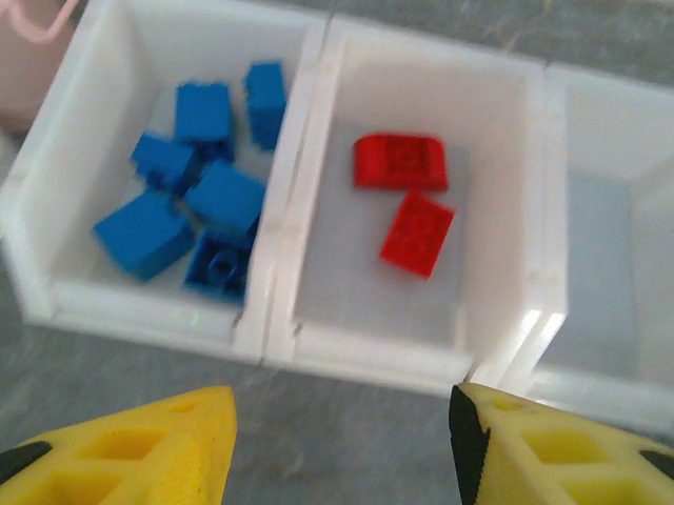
After an up-down flip of the picture, where would the red plastic brick seen at (422,223) sit relative to the blue brick seen at (143,236): right or left?
1. right
2. left

1. right

In a horizontally flipped copy of this photo, which side would the blue brick seen at (143,236) be on compared with the red plastic brick seen at (422,223), right or left?
1. left
2. right

2. right

